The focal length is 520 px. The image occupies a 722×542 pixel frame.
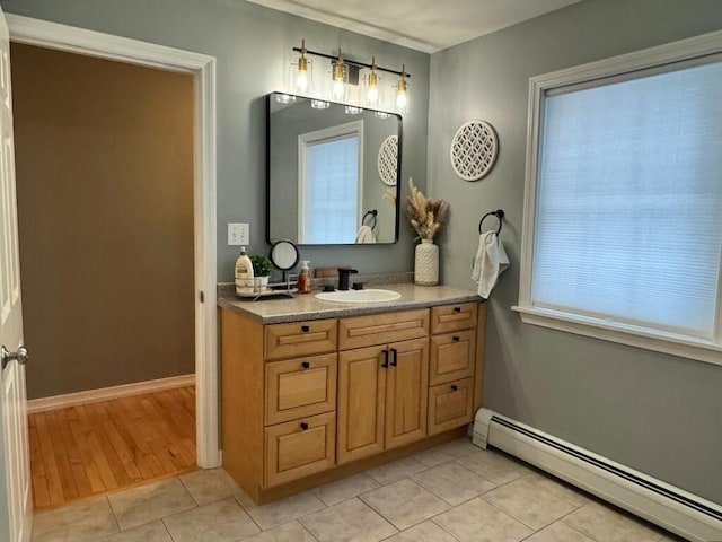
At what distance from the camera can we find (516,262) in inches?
111

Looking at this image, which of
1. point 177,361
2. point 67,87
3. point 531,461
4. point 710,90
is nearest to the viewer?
point 710,90

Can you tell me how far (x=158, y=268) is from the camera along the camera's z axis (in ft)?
12.1

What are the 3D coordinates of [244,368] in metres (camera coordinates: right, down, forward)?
(-0.53, 0.45, 2.40)

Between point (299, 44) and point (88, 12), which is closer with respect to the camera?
point (88, 12)

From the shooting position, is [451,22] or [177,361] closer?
[451,22]

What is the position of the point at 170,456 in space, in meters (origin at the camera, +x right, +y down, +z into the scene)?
(-1.01, 0.99, 2.78)

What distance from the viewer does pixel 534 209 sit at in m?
2.74

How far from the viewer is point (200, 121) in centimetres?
250

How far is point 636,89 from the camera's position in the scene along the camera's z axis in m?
2.33

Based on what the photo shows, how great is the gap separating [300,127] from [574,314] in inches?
66.8

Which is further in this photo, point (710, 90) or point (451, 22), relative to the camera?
point (451, 22)

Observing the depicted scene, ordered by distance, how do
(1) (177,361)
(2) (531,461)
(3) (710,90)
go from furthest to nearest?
(1) (177,361) > (2) (531,461) > (3) (710,90)

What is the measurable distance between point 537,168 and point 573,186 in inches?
8.6

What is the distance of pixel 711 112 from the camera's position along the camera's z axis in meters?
2.10

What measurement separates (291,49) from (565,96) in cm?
141

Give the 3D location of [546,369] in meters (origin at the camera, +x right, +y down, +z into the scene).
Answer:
(0.97, 0.51, 2.72)

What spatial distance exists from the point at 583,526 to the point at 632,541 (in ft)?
0.61

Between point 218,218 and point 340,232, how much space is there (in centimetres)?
72

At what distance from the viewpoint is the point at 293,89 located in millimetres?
2756

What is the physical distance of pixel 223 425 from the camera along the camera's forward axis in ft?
8.69

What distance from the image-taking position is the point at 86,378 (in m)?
3.49

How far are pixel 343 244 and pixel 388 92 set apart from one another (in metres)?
0.95
